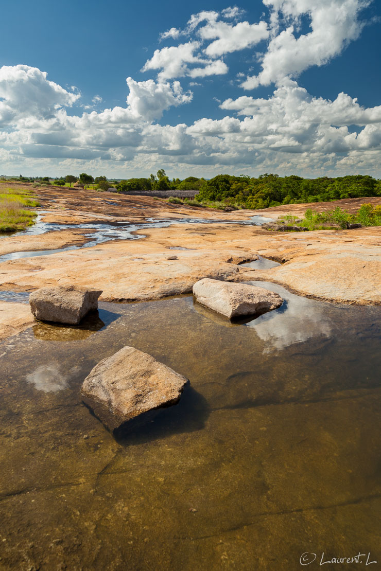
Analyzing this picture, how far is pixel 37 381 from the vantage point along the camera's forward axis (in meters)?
3.55

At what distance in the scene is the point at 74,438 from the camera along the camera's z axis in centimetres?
274

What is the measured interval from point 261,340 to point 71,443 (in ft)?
9.61

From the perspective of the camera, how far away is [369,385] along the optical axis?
3447 mm

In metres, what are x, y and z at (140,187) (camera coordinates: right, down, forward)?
(-11.27, -22.02, 66.75)

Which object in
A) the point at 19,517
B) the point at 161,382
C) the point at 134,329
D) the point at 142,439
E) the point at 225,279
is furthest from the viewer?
the point at 225,279

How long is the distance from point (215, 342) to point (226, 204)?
170 ft

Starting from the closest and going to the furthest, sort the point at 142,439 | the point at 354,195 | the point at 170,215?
1. the point at 142,439
2. the point at 170,215
3. the point at 354,195

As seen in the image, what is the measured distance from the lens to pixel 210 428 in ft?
9.39

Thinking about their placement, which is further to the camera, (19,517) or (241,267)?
(241,267)

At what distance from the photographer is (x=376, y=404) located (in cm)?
313

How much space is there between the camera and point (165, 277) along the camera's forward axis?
7.18 metres

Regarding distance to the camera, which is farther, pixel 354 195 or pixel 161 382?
pixel 354 195

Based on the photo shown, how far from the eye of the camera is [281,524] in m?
2.02

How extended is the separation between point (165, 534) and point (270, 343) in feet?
9.66

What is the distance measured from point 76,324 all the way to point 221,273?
3.68m

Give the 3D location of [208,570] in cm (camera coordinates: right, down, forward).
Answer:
(11, 170, 177)

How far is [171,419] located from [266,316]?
3114 millimetres

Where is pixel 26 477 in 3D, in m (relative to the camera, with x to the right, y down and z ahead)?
(-1.30, 1.52, 2.36)

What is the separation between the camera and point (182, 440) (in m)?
2.72

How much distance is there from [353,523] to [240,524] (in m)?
0.76

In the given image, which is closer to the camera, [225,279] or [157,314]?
[157,314]

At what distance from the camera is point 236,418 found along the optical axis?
2.97 metres
